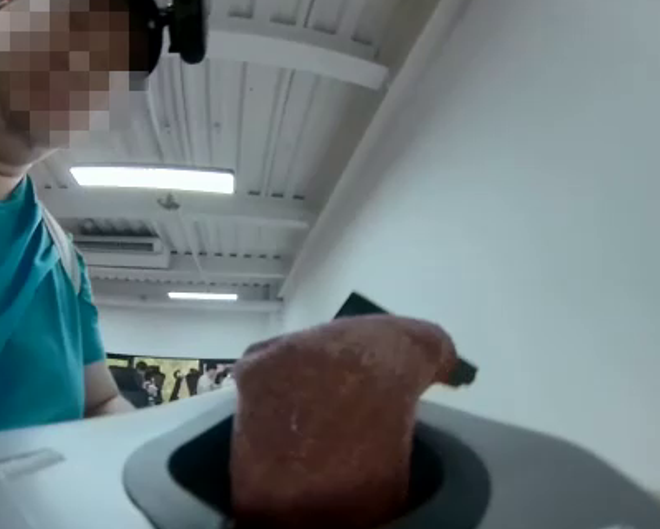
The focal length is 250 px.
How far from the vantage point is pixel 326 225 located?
2449 mm

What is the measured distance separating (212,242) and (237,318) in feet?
5.965

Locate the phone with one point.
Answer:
(359,305)

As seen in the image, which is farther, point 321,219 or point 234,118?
point 321,219

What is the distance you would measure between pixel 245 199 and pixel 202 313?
293.3 cm

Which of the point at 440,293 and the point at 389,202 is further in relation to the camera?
the point at 389,202

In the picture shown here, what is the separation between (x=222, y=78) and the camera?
1329mm

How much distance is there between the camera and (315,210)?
2523mm

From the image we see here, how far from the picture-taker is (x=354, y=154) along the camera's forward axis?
162.5 cm

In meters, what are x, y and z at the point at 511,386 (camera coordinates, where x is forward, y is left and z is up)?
(0.695, -0.613, -0.396)

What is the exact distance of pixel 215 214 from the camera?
2278 mm

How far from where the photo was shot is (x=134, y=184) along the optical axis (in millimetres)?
1372

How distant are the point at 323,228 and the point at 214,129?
1.351 meters

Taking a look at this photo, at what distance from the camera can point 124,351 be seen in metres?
3.541

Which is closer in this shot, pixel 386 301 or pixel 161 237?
pixel 386 301

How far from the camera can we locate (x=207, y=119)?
62.86 inches

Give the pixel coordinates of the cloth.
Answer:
(325, 419)

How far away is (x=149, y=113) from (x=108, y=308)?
4146 mm

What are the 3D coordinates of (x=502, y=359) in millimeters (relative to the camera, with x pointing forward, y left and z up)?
(748, -595, -320)
